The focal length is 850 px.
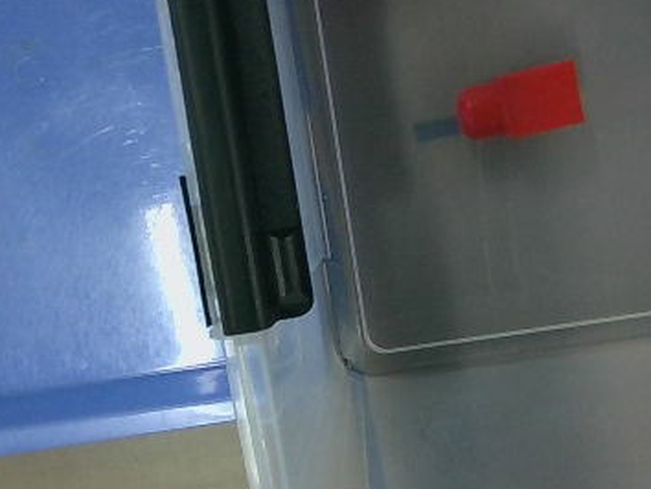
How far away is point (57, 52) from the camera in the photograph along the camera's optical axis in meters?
0.444

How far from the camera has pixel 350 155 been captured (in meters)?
0.448

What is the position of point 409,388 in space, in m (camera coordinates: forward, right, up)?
(0.465, 0.045, -0.078)

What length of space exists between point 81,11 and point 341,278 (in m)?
0.196

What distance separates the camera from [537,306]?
1.507ft

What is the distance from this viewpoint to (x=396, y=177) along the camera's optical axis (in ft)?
1.476

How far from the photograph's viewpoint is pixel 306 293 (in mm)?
297

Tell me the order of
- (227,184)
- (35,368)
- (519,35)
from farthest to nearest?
(35,368), (519,35), (227,184)

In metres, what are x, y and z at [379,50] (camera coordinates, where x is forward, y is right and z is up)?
(0.438, 0.028, 0.101)

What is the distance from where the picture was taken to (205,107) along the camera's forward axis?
277 mm

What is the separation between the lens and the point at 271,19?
0.284 m

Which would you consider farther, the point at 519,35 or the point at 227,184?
the point at 519,35

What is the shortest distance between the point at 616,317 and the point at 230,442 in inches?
8.76

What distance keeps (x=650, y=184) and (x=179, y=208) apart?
9.85 inches

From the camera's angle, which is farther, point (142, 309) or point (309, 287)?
point (142, 309)

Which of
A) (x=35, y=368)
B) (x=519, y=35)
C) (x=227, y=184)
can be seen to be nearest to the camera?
(x=227, y=184)

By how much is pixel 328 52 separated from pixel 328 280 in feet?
0.396

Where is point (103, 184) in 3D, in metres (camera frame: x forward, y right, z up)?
(0.456, -0.119, 0.032)

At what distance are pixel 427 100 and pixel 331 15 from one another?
0.218ft

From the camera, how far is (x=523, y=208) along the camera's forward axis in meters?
0.451

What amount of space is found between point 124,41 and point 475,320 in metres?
0.239

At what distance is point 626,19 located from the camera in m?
0.432
